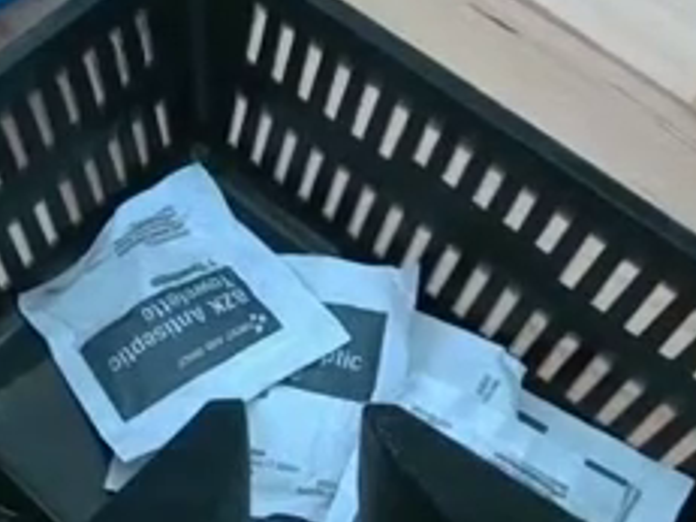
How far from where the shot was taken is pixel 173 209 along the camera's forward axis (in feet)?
0.680

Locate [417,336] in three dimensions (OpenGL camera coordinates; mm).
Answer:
(13, -15, -195)

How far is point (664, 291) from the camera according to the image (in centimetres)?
17.1

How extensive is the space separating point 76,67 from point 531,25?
0.128 m

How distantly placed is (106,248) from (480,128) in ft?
0.263

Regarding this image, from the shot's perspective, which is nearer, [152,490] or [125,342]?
[152,490]

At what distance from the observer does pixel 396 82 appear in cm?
17.9

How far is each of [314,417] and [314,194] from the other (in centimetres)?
5.0

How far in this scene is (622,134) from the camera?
244 millimetres

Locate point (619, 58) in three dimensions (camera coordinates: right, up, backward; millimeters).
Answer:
(66, 50, -256)

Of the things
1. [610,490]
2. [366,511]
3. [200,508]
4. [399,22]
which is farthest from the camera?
[399,22]

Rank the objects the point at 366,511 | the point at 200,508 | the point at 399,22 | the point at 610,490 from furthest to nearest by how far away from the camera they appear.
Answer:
the point at 399,22 > the point at 610,490 > the point at 366,511 > the point at 200,508

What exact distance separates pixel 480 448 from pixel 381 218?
4.9 centimetres

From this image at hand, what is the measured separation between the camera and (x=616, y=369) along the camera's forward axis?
0.611ft

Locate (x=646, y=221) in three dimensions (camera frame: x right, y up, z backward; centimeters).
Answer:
(4.7, 0.6, -16.5)

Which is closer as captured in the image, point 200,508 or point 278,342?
point 200,508

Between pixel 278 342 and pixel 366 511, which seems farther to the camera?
pixel 278 342

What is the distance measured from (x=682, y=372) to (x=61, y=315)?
11.6cm

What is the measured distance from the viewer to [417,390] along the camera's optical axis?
0.617 ft

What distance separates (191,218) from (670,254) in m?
0.094

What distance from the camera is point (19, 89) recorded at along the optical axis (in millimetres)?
168

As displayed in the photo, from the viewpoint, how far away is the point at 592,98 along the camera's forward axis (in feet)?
0.817

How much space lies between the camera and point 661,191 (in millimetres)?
237
